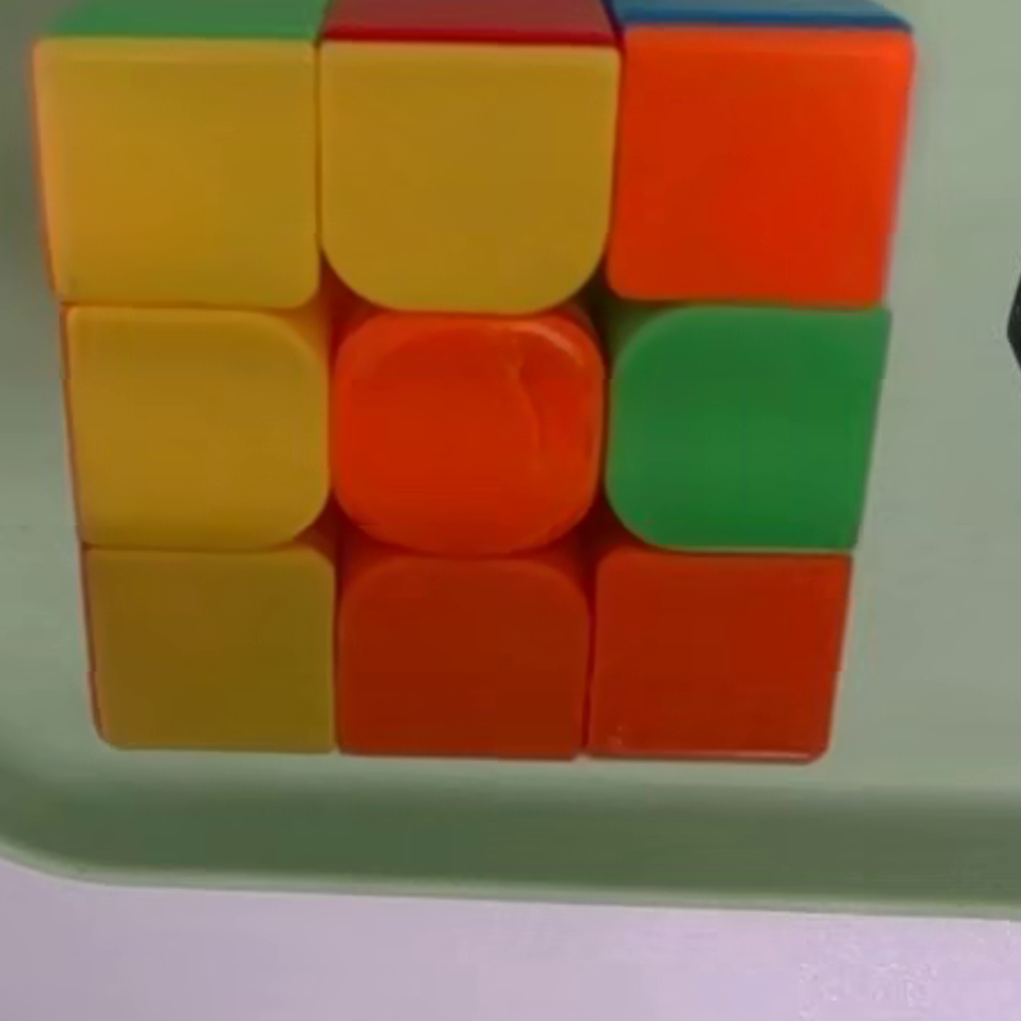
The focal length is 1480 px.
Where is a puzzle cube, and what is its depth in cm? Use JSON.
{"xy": [464, 416], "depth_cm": 10.1}
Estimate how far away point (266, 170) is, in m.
0.095
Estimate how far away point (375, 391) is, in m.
0.100
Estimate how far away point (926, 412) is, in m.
0.160
